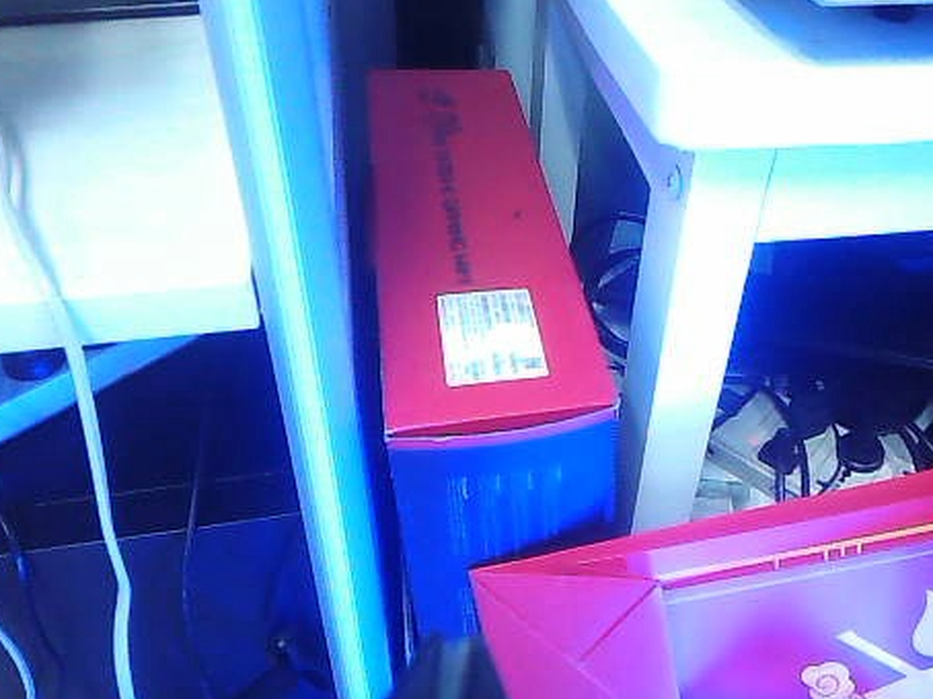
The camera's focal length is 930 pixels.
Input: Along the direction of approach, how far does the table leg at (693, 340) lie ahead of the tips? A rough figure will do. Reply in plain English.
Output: It's 0.33 metres.
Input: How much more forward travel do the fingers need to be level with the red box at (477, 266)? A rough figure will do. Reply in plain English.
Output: 0.39 metres forward.
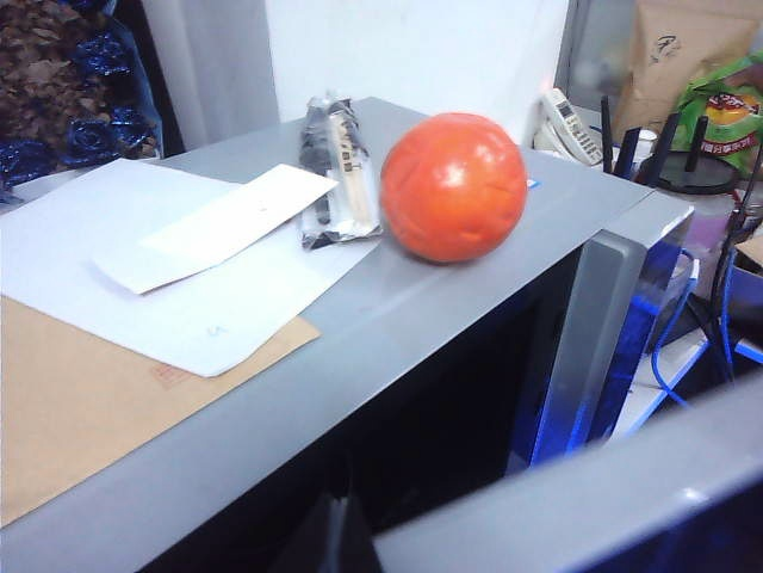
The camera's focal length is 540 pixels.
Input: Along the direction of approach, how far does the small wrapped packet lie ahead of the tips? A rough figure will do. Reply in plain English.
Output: It's 0.29 metres.
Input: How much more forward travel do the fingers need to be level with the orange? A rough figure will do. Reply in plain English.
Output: 0.18 metres forward.
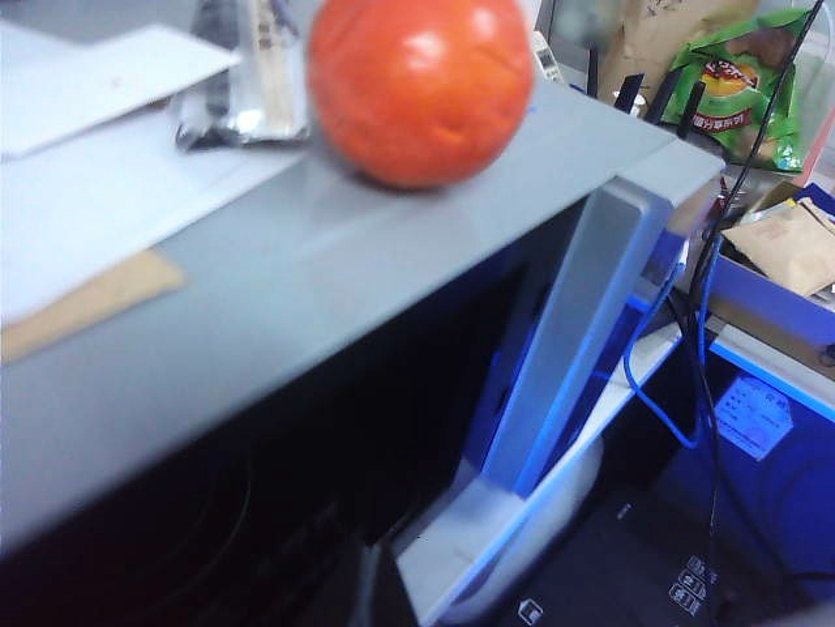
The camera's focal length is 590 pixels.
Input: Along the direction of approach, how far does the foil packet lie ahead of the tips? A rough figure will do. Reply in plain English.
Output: It's 0.20 metres.
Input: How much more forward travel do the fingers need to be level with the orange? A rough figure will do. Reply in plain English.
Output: 0.12 metres forward.
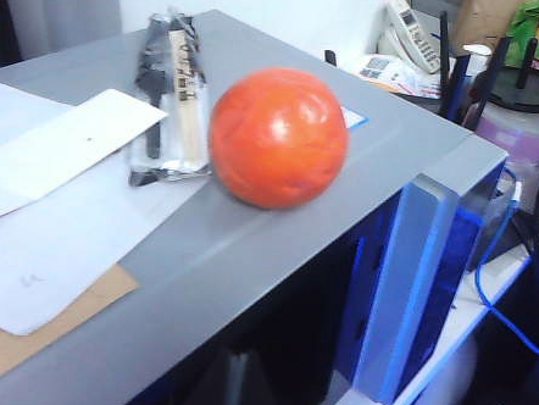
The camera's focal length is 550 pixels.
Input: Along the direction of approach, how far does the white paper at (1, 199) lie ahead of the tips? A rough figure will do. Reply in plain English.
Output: It's 0.17 metres.
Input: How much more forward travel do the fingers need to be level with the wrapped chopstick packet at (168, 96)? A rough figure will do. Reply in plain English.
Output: 0.28 metres forward.
